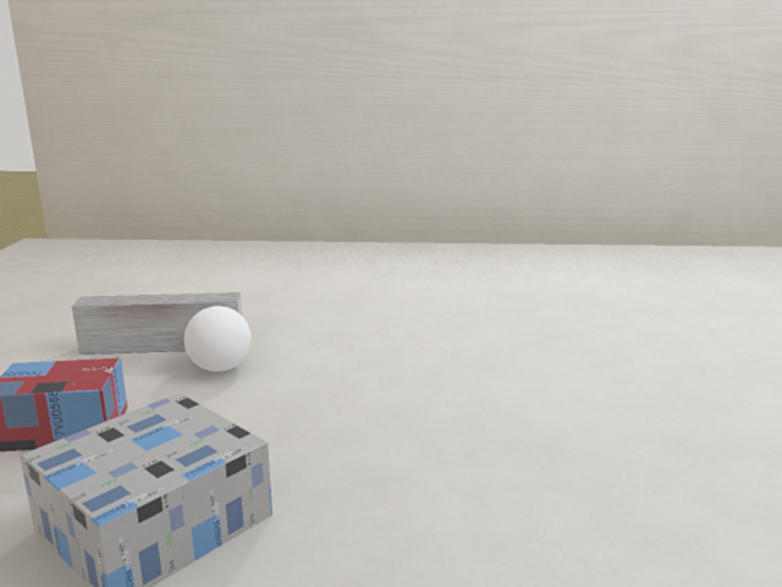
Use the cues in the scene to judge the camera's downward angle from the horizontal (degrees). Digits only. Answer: 20
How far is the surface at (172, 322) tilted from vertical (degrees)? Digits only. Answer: 0
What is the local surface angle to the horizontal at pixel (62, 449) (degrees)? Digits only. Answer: 0
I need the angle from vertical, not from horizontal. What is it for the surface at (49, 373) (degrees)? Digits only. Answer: 90
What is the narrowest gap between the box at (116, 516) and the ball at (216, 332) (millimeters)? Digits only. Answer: 117
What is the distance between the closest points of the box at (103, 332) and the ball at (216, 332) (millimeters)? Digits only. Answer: 11
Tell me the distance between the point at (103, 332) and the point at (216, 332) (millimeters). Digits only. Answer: 131
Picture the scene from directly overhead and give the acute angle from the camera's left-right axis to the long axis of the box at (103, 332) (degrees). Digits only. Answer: 5
